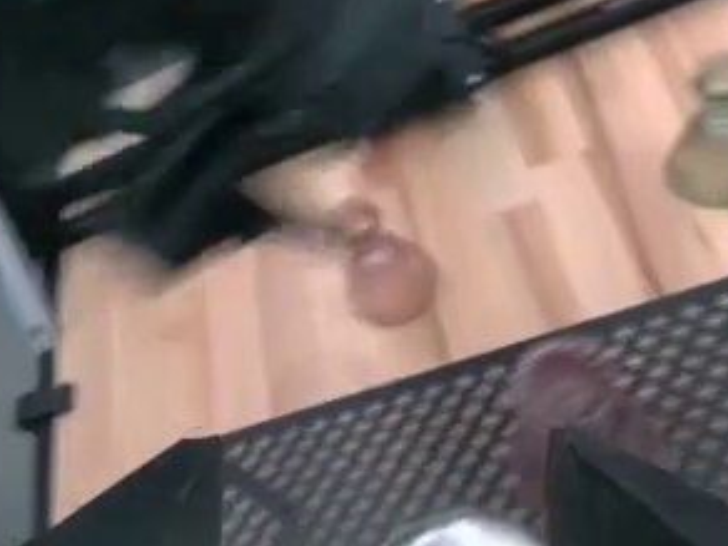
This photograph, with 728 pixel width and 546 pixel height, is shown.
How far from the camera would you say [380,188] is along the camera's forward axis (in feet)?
2.216

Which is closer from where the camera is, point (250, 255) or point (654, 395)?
point (654, 395)

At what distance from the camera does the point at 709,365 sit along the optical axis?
1.240 feet

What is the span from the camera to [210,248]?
28.0cm

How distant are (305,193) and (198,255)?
16.88 inches

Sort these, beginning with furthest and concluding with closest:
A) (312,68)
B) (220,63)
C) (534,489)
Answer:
(534,489) > (220,63) > (312,68)

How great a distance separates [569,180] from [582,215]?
33 mm

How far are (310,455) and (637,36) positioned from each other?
453 mm

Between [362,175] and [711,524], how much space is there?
0.625 meters

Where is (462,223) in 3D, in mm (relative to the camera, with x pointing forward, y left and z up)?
(632, -75, 38)

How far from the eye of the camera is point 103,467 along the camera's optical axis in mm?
624

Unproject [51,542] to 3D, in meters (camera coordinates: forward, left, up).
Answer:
(0.069, 0.028, -0.024)

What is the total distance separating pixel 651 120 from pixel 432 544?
43.8 centimetres

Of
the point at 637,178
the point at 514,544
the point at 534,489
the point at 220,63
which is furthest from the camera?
the point at 637,178

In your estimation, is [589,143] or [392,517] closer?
[392,517]

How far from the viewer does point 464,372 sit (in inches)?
16.30

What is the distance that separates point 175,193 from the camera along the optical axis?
0.271 m

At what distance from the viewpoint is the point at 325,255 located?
66.0 centimetres

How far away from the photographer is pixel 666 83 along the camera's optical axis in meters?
0.637

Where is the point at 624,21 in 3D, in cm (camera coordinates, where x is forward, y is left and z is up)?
(67.7, -20.9, 20.3)

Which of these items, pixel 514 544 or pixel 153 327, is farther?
pixel 153 327

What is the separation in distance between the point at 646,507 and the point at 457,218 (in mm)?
563

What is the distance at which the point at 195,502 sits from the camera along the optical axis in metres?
0.084
